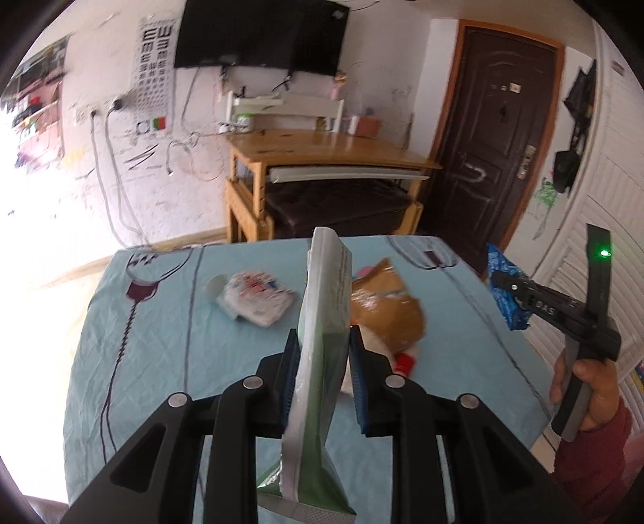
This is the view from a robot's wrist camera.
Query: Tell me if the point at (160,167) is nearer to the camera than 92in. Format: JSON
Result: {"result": true}
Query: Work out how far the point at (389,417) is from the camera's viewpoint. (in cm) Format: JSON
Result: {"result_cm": 6.3}
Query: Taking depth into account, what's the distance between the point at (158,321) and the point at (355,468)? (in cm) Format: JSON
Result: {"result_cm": 23.9}
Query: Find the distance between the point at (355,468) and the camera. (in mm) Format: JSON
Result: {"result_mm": 148}
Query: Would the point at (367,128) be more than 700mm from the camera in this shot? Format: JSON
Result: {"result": true}
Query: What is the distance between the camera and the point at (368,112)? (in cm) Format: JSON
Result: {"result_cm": 151.2}
